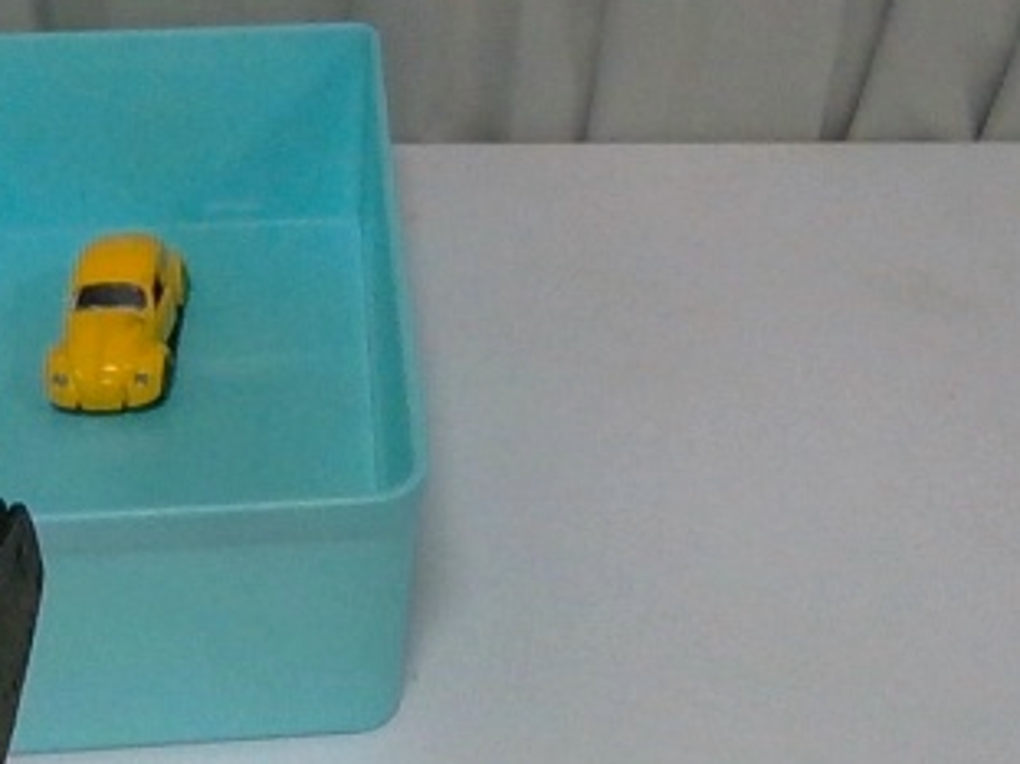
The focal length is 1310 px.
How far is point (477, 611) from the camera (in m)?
0.43
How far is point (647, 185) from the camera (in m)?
0.69
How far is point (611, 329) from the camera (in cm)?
57.5
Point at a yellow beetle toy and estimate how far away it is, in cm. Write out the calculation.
Location: (116, 326)
Edge pixels: (65, 315), (174, 335)
Apparent size = √((174 - 65)² + (335 - 315)²) = 111 px
True size ≈ 4.2 cm
Depth = focal length · true size / apparent size = 1310 · 4.2 / 111 = 49.6 cm
